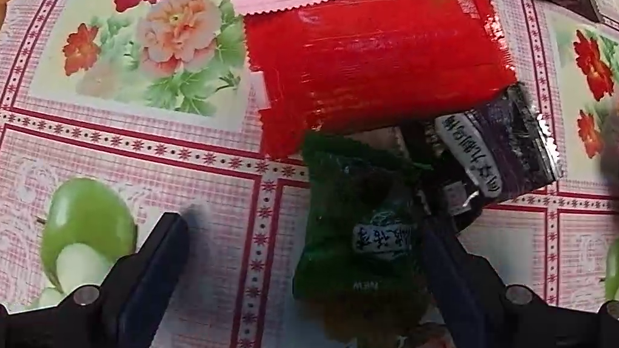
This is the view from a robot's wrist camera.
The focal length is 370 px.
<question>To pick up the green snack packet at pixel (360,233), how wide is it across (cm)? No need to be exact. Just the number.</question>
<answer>3</answer>
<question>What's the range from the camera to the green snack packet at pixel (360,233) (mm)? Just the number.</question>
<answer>111</answer>
